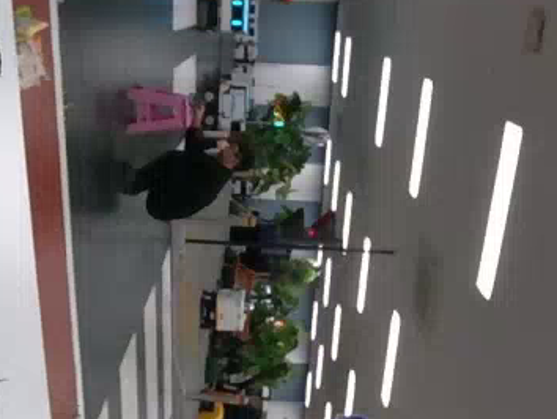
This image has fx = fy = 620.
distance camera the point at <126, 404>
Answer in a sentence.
Its depth is about 4.94 m.
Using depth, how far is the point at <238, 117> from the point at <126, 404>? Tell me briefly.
Roughly 5.78 m.
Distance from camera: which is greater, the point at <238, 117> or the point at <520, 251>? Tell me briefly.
Farther: the point at <238, 117>
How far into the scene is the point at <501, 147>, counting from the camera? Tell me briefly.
Maybe 4.54 m.
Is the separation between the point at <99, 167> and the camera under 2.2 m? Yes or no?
No
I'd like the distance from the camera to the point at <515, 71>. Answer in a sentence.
The point at <515, 71> sits about 4.34 m away.
